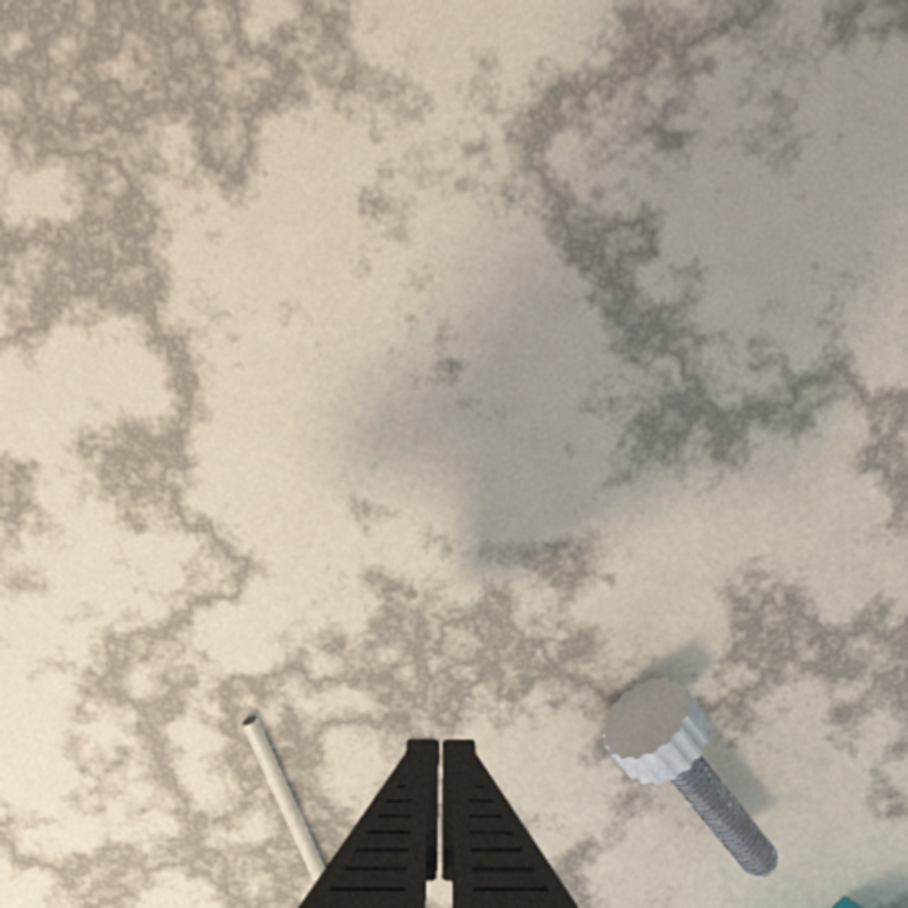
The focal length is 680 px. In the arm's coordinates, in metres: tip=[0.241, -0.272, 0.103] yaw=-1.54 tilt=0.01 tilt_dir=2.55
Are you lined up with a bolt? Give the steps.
Bolt: at (667, 746)
Where the gripper would land: (442, 642)
Error right in the picture ≈ 0.061 m
Error up in the picture ≈ -0.014 m
Picture right, in the arm's axes = (cos(yaw), sin(yaw)) = (cos(-1.54), sin(-1.54)) = (0.031, -1.000)
Picture up, in the arm's axes = (-sin(yaw), cos(yaw)) = (1.000, 0.031)
Move = error right × picture right + error up × picture up = 0.061 × (0.031, -1.000) + (-0.014) × (1.000, 0.031) = (-0.012, -0.061) m
New position = tip + move = (0.241, -0.272) + (-0.012, -0.061) = (0.229, -0.333) m
Length of the move = √((-0.012)² + (-0.061)²) = 0.062 m
Lined up (within 0.02 m)? 0.062 ≥ 0.02, so no
